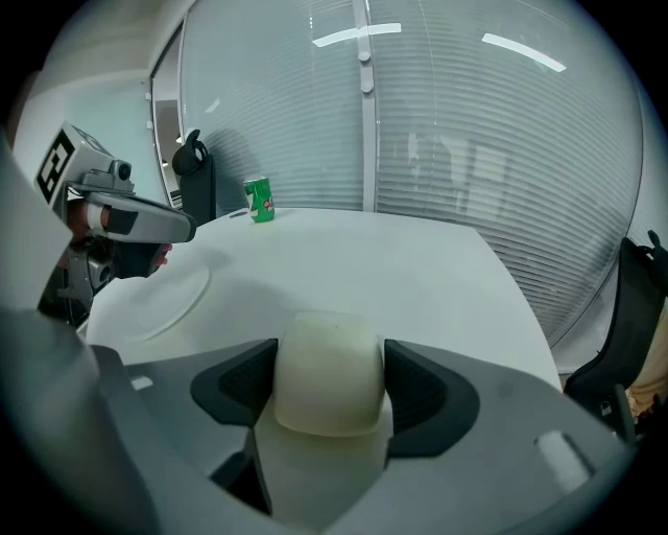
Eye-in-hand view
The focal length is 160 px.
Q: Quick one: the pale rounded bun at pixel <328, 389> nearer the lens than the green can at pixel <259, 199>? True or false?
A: True.
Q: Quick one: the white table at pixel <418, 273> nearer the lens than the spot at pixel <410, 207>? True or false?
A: True.
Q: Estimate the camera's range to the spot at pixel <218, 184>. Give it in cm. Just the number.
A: 69.2
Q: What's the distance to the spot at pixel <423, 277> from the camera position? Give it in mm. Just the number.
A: 174
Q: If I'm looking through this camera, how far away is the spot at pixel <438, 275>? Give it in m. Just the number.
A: 0.175
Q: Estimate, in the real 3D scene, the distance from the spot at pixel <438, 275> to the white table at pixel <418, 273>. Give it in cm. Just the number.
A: 2.8
